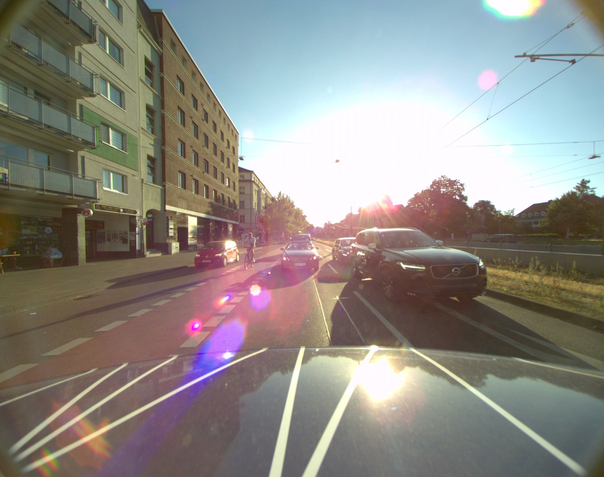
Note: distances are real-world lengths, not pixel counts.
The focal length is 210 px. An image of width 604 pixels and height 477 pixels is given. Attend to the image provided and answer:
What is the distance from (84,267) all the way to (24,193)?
449cm

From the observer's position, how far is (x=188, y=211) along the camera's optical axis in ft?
72.4

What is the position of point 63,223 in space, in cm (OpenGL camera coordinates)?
(-1459, 109, -1290)

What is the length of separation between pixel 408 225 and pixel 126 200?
72.4 m

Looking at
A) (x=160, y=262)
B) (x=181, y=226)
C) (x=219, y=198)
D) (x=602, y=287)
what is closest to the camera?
(x=602, y=287)

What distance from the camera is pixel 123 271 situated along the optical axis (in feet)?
34.7

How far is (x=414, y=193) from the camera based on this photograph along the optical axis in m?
73.4

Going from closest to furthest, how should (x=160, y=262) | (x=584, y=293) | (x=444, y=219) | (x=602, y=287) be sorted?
(x=584, y=293) → (x=602, y=287) → (x=160, y=262) → (x=444, y=219)

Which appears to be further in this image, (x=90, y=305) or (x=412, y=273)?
(x=90, y=305)

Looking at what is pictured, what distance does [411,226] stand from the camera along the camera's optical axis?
71107 mm

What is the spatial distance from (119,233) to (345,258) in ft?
53.4

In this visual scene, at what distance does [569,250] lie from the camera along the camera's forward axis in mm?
13634

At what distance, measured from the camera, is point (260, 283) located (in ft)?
26.1

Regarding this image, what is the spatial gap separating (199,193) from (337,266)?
791 inches

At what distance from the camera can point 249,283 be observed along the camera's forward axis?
25.9 ft

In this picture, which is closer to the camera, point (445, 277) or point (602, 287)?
point (445, 277)

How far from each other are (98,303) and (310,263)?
723 centimetres

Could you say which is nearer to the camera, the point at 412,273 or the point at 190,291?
the point at 412,273

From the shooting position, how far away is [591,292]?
5281 millimetres

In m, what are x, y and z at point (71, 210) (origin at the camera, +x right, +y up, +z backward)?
(-12.39, 1.62, -11.33)

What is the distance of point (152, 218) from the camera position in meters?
18.0

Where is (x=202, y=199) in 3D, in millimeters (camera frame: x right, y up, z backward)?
(-11893, 4858, -25007)

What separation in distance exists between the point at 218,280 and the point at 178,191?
51.1ft
